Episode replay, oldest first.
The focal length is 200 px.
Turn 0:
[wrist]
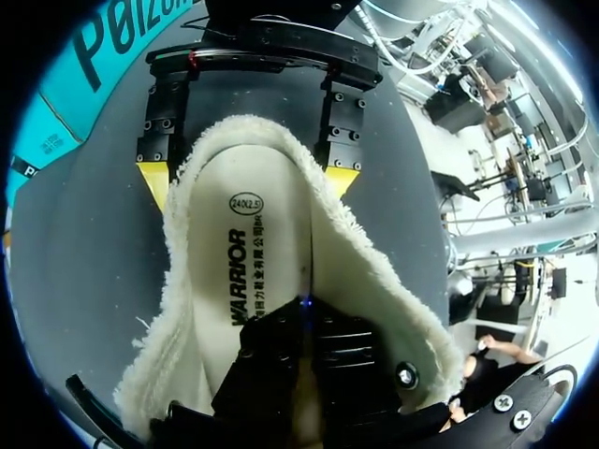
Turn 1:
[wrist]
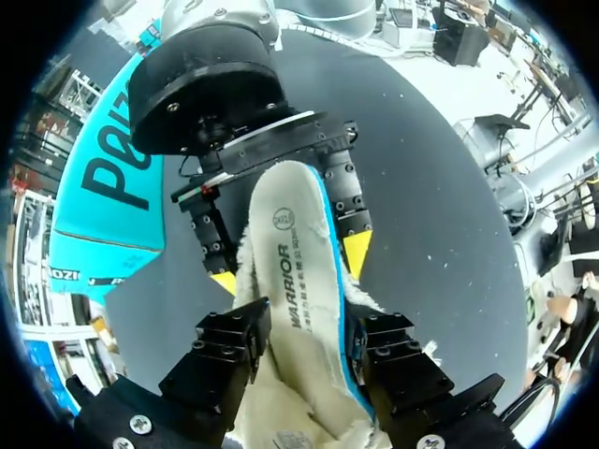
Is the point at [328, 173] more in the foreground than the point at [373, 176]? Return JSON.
{"estimate": true}

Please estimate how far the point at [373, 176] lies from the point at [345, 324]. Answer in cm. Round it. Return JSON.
{"estimate_cm": 13}

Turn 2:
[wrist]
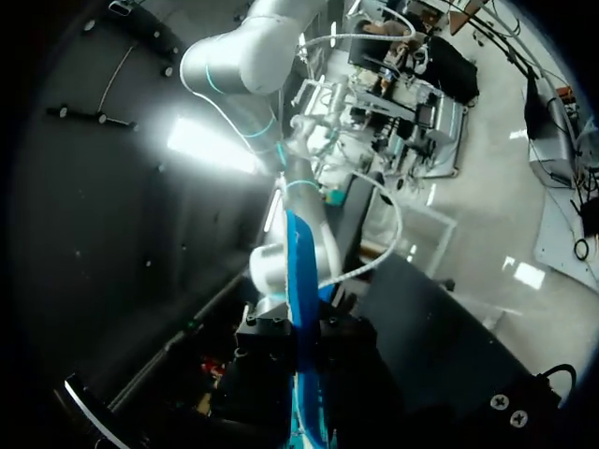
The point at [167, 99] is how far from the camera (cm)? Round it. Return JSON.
{"estimate_cm": 166}

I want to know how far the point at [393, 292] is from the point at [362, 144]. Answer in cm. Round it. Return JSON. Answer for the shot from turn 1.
{"estimate_cm": 14}

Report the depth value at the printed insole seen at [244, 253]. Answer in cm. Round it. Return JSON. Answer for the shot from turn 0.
{"estimate_cm": 9}

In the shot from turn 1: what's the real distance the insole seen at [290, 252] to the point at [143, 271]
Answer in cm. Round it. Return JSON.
{"estimate_cm": 24}

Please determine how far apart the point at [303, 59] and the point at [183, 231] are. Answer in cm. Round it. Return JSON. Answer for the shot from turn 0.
{"estimate_cm": 10}

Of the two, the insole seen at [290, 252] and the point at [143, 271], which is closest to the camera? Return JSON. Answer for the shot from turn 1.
{"estimate": "insole seen at [290, 252]"}

